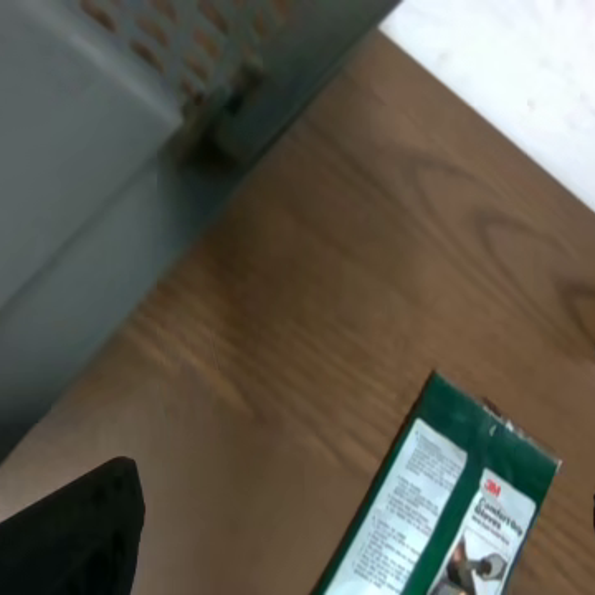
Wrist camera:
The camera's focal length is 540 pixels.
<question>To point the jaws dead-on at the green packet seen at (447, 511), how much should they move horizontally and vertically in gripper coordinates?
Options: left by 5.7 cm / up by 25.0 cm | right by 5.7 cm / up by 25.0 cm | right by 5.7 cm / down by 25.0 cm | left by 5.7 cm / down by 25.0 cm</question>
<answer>right by 5.7 cm / down by 25.0 cm</answer>
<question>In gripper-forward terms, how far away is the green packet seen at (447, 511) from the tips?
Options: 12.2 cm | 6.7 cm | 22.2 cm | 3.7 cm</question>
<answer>22.2 cm</answer>
